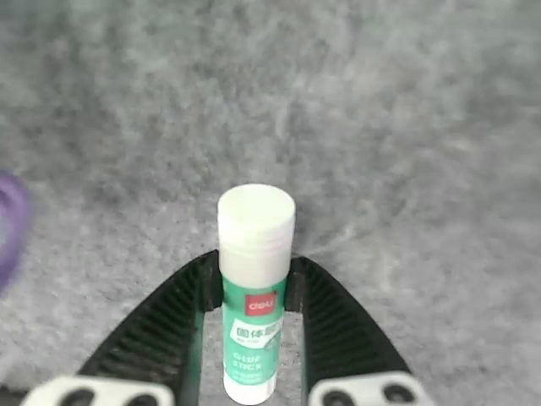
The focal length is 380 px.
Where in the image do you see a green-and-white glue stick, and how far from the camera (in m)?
[252, 279], 0.118 m

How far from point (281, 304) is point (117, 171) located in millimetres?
81

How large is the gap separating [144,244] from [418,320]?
0.131 meters

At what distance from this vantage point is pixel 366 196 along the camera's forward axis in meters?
0.144

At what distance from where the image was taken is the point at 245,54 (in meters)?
0.119

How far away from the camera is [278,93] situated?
0.410 ft

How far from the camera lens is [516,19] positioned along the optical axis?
0.105 meters

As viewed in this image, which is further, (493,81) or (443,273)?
(443,273)

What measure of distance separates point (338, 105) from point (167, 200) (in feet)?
0.253

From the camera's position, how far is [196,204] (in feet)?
0.510

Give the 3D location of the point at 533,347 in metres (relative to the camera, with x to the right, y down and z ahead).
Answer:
(0.128, 0.071, 0.183)

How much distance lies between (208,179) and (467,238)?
0.103 metres

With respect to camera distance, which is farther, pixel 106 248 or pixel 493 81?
pixel 106 248

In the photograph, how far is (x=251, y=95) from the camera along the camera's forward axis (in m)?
0.126

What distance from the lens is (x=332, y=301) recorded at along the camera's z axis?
0.360ft

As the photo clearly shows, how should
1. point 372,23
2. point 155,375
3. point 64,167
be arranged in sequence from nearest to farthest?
point 155,375, point 372,23, point 64,167

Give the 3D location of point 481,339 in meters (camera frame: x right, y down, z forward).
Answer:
(0.103, 0.067, 0.184)

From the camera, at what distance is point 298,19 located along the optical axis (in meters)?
0.111
